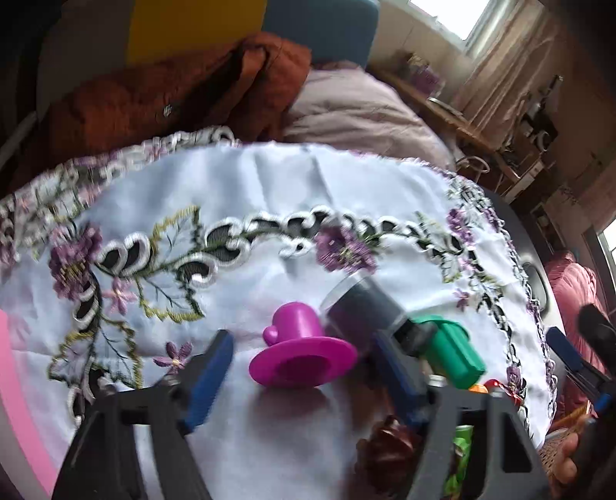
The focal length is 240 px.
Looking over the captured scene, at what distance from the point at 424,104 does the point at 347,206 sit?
73.4cm

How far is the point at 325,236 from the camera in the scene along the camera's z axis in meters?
0.195

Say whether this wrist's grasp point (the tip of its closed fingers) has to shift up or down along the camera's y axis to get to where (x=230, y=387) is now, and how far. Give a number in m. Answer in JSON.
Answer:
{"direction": "down", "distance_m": 0.035}

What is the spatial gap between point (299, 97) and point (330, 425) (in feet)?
1.682

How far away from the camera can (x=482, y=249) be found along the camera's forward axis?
27.8 cm

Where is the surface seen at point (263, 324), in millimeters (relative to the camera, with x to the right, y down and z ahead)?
(-25, 36, 148)

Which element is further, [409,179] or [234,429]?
[409,179]

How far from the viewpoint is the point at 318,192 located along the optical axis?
21.7cm

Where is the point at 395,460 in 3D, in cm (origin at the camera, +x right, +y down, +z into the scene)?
(5.3, 10.8, 9.3)

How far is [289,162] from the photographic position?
22.9cm

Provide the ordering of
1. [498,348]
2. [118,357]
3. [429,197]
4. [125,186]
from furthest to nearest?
[429,197]
[498,348]
[125,186]
[118,357]

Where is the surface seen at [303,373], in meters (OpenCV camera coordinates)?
(0.000, 0.057, 0.120)

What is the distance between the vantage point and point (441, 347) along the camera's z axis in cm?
14.5

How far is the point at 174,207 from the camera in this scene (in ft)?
0.550

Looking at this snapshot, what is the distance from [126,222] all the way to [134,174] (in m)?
0.062

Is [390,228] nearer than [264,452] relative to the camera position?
No

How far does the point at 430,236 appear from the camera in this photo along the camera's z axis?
0.246 m

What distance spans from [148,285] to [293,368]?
0.354 feet

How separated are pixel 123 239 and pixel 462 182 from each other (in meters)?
0.522

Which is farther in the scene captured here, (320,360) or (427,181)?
(427,181)

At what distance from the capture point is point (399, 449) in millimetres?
97

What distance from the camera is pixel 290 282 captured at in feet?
0.550

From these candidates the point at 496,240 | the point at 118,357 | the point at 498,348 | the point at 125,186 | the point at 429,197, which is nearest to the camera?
the point at 118,357

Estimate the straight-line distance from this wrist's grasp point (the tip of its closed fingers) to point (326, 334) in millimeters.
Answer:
33

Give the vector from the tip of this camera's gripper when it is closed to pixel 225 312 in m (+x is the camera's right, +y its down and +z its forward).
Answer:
(-0.049, -0.007, 0.013)

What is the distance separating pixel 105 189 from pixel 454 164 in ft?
2.217

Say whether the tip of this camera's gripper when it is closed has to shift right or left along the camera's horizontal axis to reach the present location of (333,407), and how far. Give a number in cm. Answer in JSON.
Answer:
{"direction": "right", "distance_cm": 2.0}
